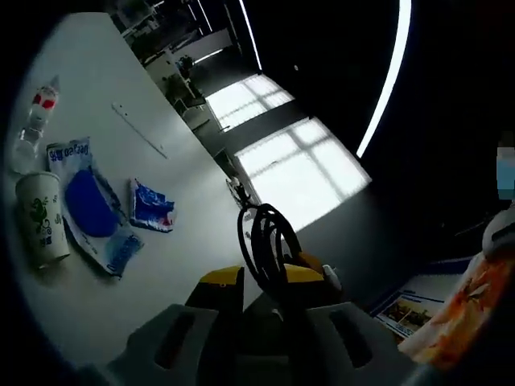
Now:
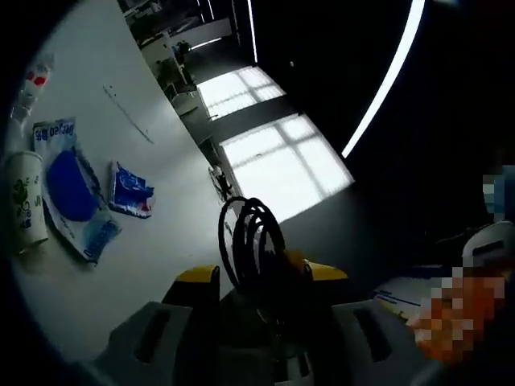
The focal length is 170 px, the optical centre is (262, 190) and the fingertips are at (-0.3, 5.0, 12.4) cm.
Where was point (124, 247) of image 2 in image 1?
[146, 261]
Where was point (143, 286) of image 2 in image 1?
[162, 298]
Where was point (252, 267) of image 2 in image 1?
[274, 271]
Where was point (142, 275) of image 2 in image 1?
[164, 287]
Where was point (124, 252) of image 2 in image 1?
[146, 266]
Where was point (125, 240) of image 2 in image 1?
[147, 254]
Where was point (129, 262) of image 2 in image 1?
[153, 275]
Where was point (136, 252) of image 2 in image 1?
[159, 265]
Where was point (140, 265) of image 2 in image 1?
[163, 278]
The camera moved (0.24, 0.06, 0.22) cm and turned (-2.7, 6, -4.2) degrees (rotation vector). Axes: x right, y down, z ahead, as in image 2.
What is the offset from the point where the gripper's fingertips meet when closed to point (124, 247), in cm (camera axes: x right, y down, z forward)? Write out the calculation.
In image 1: (146, 261)
Lens distortion: too large to triangulate
Depth: about 20.8 cm
Right of the camera: about -24.0 cm
Down from the camera: about 9.8 cm
From the fingertips = (right, down, depth) - fingertips = (-24.0, 9.8, 20.8) - (-0.3, 5.0, 12.4) = (-23.7, 4.8, 8.4) cm
If I closed now, would that point be between the fingertips? no
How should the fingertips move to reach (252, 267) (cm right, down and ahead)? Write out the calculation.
In image 1: (274, 271)
Lens distortion: small
Without the rotation = (274, 271) rotated by (2.7, -6, 4.2) degrees = (251, 261)
Disparity in y = 261 - 267 = -6 px, too small to triangulate
Depth: about 15.1 cm
Right of the camera: about -1.0 cm
Down from the camera: about 7.3 cm
From the fingertips = (right, down, depth) - fingertips = (-1.0, 7.3, 15.1) - (-0.3, 5.0, 12.4) = (-0.7, 2.3, 2.7) cm
If I closed now, would that point be between the fingertips? no
